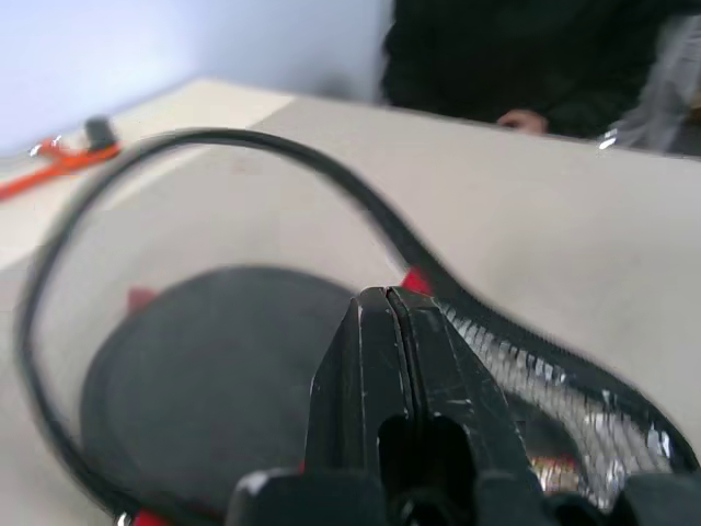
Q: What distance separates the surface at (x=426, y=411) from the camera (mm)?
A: Maybe 61 mm.
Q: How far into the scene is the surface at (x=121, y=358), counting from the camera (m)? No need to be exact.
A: Roughly 0.23 m.
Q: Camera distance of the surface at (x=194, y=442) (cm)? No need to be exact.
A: 20 cm from the camera.
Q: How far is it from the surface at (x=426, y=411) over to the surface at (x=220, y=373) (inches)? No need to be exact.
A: That's roughly 7 in.
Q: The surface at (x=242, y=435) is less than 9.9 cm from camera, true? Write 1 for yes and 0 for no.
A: 0
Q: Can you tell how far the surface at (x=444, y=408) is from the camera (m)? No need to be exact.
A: I'd estimate 0.06 m.
